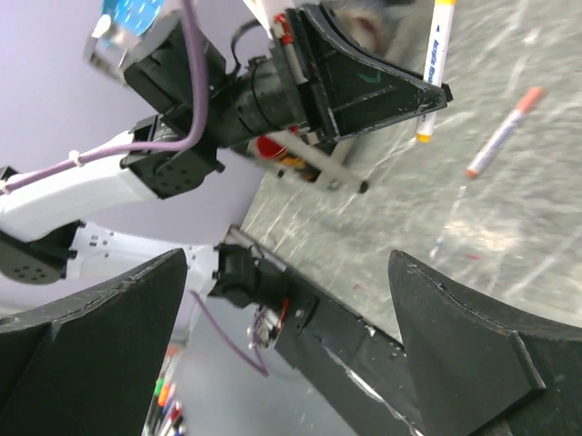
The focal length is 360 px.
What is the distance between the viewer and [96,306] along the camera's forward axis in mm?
88

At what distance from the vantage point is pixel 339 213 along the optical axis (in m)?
0.607

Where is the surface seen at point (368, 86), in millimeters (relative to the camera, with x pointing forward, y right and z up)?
(261, 52, 95)

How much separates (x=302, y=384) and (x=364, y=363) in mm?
119

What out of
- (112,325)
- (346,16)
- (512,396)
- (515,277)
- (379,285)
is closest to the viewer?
(512,396)

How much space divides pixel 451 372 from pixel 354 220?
0.488 m

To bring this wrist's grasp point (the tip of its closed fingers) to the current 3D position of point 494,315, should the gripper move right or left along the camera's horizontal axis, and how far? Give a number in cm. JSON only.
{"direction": "right", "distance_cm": 5.0}

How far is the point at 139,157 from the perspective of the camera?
0.327m

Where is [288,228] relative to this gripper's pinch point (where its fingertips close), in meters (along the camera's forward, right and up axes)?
(0.557, -0.013, -0.005)

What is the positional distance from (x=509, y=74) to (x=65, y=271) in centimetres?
61.3

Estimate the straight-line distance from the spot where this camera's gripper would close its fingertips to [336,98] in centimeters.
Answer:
16.6

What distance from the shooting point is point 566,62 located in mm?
401

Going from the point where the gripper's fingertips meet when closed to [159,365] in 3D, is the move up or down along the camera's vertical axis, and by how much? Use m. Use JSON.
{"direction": "down", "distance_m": 0.034}

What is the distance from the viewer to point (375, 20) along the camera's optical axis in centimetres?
63.2

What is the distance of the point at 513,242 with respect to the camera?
1.241 ft

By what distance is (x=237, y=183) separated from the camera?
868 mm

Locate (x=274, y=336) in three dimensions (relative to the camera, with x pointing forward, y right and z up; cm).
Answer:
(62.0, -4.1, -20.8)

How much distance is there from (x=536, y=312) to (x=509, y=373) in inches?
13.44

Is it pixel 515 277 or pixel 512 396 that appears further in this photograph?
pixel 515 277

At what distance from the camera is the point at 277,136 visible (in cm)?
48.4

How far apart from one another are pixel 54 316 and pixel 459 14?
66.0cm

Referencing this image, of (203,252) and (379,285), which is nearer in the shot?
(379,285)

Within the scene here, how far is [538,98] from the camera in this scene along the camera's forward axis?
1.346ft

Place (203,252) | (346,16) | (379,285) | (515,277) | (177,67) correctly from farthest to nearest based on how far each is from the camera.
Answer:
1. (346,16)
2. (203,252)
3. (379,285)
4. (515,277)
5. (177,67)

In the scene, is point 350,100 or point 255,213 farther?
point 255,213

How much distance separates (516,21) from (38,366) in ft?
1.976

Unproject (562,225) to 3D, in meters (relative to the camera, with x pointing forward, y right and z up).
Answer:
(0.349, 0.261, -0.009)
